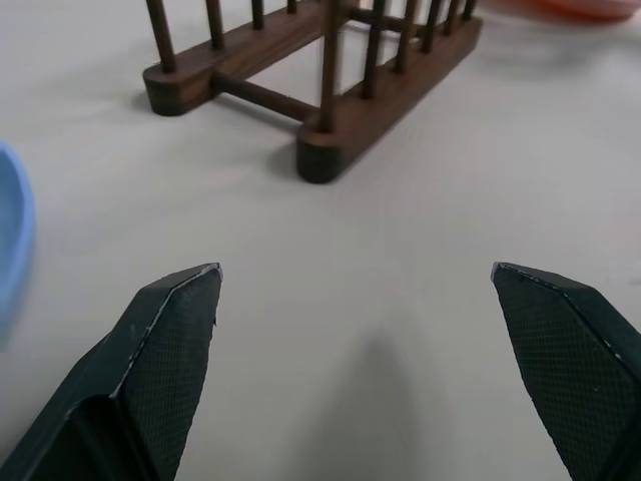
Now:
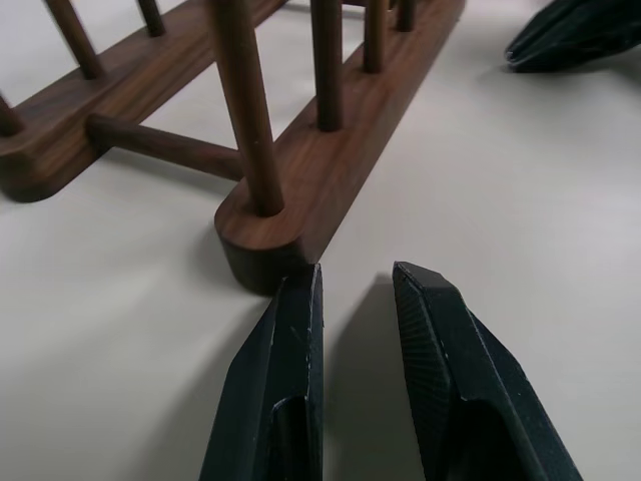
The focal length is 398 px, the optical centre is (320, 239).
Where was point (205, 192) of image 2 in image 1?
[278, 129]
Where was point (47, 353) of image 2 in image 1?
[182, 192]
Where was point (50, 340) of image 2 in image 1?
[184, 186]
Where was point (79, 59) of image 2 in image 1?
[212, 34]
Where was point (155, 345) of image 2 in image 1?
[245, 199]
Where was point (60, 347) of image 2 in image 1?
[190, 190]
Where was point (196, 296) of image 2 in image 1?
[270, 181]
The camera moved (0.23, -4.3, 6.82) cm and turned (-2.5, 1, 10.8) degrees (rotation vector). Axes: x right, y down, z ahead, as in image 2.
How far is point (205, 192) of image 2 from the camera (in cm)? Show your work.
Match in image 1: (278, 129)
Lens distortion: small
Without the rotation = (278, 129) rotated by (2.5, -1, -10.8) degrees = (249, 121)
Disparity in y = 121 − 192 = -71 px
Pixels from centre = 121 − 239 = -118 px
Depth = (focal length × move down − pixels from centre × move ahead) ÷ disparity = (398 × (-4.3) − (-118) × 6.82) ÷ (-71) = (-1711.4 − (-804.76)) ÷ (-71) = -906.64 ÷ (-71) = 12.8 cm
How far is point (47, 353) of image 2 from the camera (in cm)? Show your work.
Match in image 1: (182, 192)
Lens distortion: small
Without the rotation = (182, 192) rotated by (2.5, -1, -10.8) degrees = (165, 202)
Disparity in y = 202 − 353 = -151 px
Pixels from centre = 202 − 239 = -37 px
Depth = (focal length × move down − pixels from centre × move ahead) ÷ disparity = (398 × (-4.3) − (-37) × 6.82) ÷ (-151) = (-1711.4 − (-252.34)) ÷ (-151) = -1459.06 ÷ (-151) = 9.7 cm
